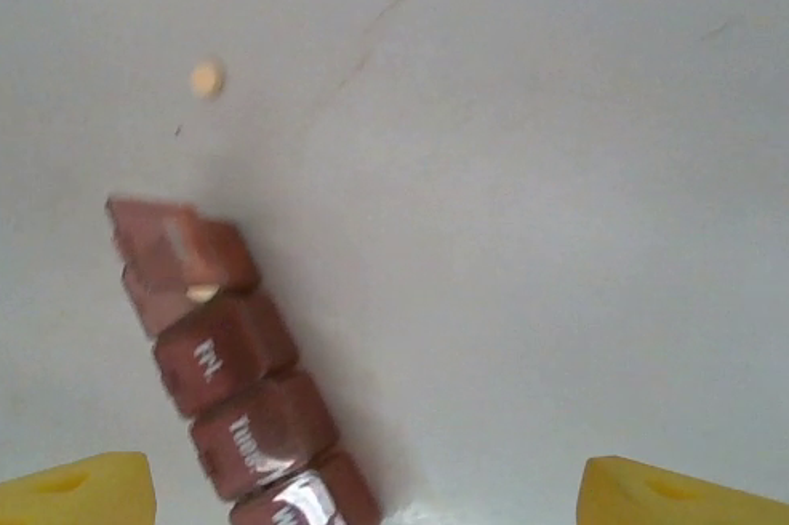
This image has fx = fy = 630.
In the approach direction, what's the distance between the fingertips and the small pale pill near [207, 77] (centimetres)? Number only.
15.1
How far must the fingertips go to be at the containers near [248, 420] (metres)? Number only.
0.097
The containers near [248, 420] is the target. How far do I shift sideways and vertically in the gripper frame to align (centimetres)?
left 3.4 / down 5.3
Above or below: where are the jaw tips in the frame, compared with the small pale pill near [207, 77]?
below
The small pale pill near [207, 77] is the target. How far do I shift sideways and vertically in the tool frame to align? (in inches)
left 2.1 / up 1.2
